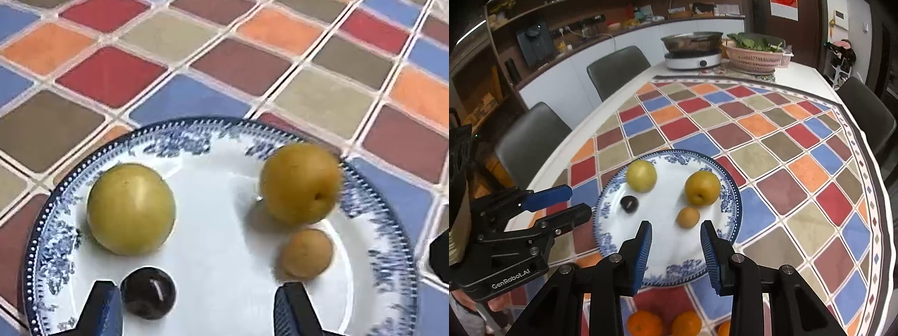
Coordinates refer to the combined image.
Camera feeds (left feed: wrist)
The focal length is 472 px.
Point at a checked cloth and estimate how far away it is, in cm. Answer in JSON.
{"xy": [127, 39], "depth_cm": 40.2}
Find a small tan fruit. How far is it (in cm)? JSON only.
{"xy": [307, 254], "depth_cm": 24.6}
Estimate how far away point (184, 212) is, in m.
0.28
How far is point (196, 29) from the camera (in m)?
0.42
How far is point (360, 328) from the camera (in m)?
0.23
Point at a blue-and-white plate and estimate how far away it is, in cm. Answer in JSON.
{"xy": [388, 268], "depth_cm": 25.4}
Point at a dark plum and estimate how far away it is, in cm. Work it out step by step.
Location: (148, 293)
Edge pixels: (148, 267), (148, 320)
Size in the image = 320 − 267 = 53 px
Actual size ≈ 2.7 cm
Depth = focal length × actual size ÷ size in the image = 472 × 2.7 ÷ 53 = 24.0 cm
